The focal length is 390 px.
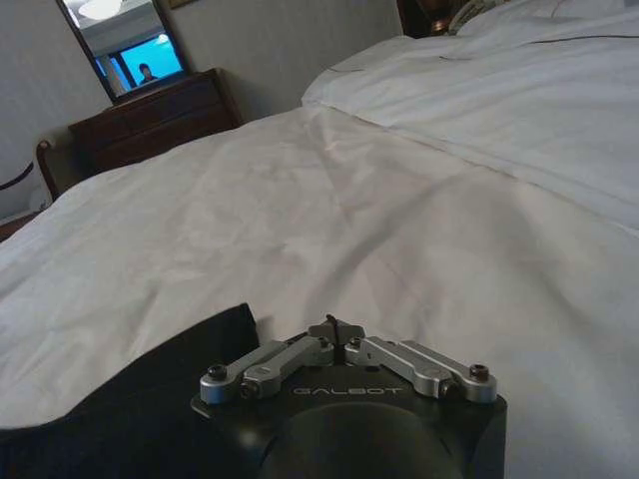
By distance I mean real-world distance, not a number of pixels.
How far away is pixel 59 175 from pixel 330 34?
2.381 m

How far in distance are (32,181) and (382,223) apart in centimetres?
390.3

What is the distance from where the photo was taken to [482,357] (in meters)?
0.234

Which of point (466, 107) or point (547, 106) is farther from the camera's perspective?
point (466, 107)

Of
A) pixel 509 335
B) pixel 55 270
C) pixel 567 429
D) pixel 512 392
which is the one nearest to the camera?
pixel 567 429

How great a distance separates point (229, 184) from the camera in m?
0.746

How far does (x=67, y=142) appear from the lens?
2.832 metres

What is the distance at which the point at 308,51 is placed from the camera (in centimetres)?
327.9

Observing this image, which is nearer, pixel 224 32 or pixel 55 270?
pixel 55 270

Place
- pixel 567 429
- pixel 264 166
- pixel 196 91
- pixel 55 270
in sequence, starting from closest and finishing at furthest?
1. pixel 567 429
2. pixel 55 270
3. pixel 264 166
4. pixel 196 91

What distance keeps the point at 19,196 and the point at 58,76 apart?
110.3cm

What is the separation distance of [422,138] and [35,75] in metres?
3.662

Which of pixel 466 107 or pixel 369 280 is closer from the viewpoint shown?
pixel 369 280

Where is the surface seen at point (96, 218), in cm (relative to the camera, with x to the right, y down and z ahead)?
(-50.2, -5.7, 89.7)

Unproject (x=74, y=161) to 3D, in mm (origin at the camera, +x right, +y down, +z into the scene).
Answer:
(-1848, -629, 2995)

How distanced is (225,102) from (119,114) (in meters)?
0.768

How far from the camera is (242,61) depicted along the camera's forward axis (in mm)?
3254

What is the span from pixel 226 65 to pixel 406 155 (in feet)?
10.217

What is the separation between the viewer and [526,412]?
0.659 feet

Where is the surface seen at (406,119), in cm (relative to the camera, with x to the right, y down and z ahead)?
(14.6, -19.6, 61.8)

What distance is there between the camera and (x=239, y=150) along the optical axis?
38.36 inches

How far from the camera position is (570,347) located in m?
0.218

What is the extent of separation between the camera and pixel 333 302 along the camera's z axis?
0.327 metres
